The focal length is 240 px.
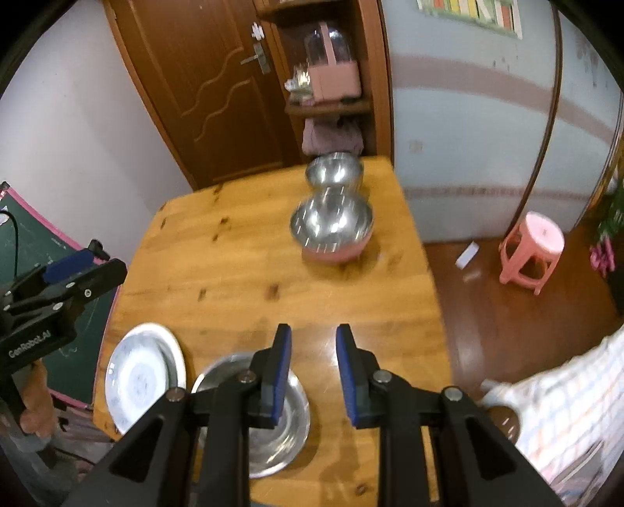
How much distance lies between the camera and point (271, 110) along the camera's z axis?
1.15 m

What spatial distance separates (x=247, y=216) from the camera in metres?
0.48

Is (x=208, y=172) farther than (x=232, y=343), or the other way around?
(x=208, y=172)

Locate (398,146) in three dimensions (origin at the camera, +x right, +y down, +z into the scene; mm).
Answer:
(300, -424, 715)

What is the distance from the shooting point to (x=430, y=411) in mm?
64

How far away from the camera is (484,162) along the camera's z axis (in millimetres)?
705

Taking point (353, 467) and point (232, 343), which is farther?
point (232, 343)

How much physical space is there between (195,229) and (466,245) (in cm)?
125.3

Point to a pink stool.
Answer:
(532, 250)

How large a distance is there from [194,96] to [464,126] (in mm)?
1406

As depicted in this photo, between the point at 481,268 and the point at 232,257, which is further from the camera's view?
the point at 481,268

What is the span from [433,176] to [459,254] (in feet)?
1.59

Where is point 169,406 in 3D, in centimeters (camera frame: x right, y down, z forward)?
(-4.8, 4.6, 5.9)

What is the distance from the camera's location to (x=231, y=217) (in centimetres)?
49.4

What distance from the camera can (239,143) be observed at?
4.348 ft

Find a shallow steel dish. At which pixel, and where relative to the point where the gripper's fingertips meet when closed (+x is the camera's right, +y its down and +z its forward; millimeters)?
[288, 421], offset (-28, 136, 99)

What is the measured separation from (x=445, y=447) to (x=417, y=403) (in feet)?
0.07

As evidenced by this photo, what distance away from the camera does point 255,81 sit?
986mm

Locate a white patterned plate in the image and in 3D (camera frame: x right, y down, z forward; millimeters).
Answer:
[137,378], at (-307, 193, 299)

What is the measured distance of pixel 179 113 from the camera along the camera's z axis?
1089 millimetres
